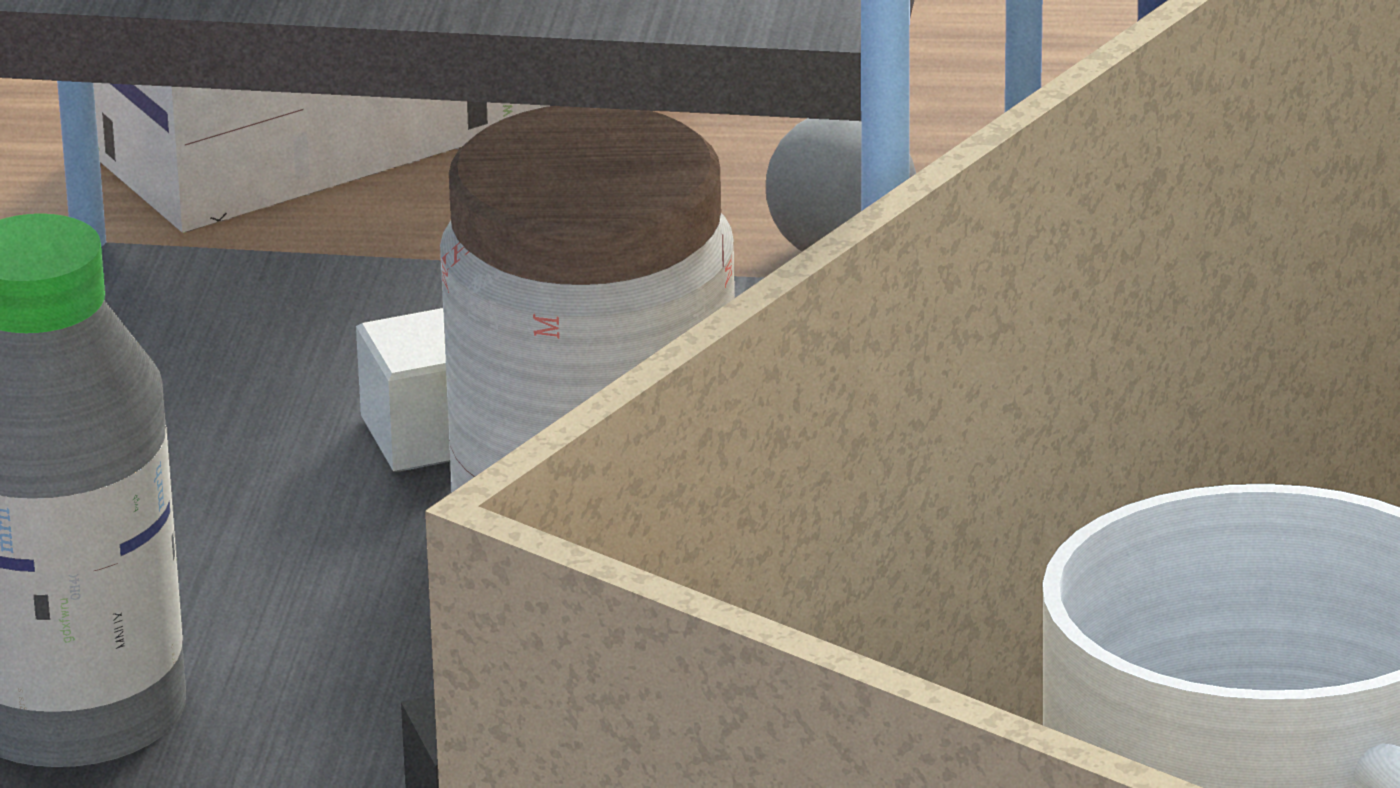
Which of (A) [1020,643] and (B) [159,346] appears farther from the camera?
(B) [159,346]

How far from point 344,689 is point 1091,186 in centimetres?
26.2

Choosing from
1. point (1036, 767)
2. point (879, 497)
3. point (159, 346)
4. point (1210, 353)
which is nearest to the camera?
point (1036, 767)

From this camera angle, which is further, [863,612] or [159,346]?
[159,346]

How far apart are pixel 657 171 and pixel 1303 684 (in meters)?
0.218

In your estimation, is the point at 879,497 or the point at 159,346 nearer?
the point at 879,497

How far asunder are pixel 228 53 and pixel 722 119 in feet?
1.580

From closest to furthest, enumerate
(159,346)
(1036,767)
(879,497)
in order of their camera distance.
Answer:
(1036,767)
(879,497)
(159,346)

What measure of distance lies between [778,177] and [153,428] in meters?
0.277

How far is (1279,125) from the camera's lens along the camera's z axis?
1177 millimetres

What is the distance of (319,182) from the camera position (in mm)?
1530

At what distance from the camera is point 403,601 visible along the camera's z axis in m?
1.329

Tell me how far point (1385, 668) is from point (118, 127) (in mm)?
555

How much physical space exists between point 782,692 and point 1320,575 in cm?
16.7

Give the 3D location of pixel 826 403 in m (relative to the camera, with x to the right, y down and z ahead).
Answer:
(0.024, 0.002, 1.061)

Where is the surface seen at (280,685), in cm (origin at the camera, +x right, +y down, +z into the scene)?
(-9.6, 6.7, 129.9)

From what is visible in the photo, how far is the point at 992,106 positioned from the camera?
156.8 centimetres

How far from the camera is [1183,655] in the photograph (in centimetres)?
107.8

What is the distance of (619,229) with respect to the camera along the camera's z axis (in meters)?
1.209

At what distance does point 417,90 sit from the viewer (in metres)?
1.091

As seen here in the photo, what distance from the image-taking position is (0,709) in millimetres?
1269

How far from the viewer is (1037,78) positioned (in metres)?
1.414

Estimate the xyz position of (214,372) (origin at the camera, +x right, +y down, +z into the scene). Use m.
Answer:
(-0.121, -0.005, 1.421)
